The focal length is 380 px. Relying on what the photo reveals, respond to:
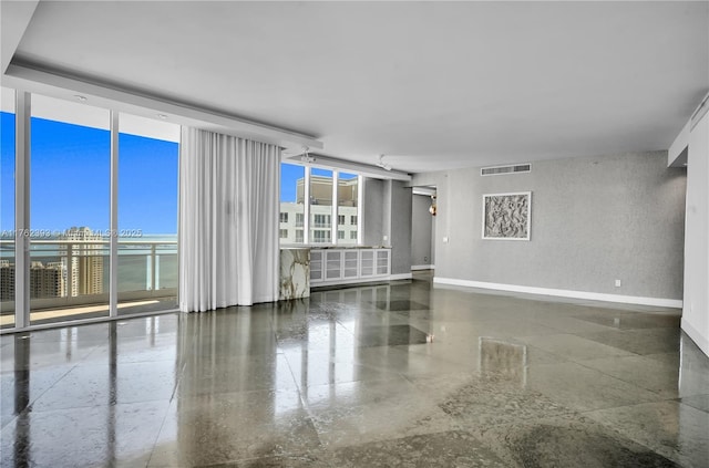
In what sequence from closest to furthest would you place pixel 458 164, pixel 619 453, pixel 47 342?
pixel 619 453 → pixel 47 342 → pixel 458 164

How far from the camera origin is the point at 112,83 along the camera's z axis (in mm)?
4422

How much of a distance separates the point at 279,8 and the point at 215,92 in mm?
2202

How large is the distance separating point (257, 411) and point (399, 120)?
4.52 metres

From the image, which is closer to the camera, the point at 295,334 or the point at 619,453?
the point at 619,453

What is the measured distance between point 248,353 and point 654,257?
7.83 metres

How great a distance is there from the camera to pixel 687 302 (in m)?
5.26

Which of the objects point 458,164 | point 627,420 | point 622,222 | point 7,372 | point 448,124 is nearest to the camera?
point 627,420

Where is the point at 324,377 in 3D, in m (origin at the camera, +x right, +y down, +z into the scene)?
(-0.27, 1.28, 3.36)

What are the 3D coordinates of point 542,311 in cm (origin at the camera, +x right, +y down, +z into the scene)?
(328, 136, 659)

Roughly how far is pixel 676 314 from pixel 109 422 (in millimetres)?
8203

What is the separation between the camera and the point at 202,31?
323cm

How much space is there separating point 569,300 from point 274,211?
6.28 m

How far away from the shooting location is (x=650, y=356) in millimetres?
4129

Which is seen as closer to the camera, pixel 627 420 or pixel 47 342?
pixel 627 420

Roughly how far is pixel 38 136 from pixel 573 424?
6580 mm

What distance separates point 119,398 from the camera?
2.89 metres

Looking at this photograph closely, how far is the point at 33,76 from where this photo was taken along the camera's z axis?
3910 millimetres

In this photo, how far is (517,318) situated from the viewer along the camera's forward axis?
601 cm

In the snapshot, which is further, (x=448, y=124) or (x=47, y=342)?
(x=448, y=124)

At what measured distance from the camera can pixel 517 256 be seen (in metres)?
9.11

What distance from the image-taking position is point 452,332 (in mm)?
5027

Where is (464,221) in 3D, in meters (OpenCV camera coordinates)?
(2.96, -0.33, 10.14)
